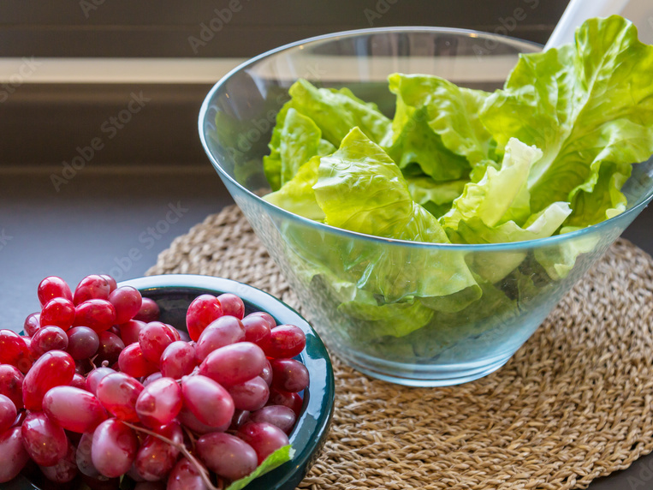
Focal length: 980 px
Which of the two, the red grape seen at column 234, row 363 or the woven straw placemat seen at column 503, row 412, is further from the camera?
The woven straw placemat.
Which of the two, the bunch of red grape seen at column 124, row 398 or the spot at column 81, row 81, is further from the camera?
The spot at column 81, row 81.
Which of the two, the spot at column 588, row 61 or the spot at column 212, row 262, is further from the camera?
The spot at column 212, row 262.
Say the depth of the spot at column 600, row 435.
About 65.9 centimetres from the camera.
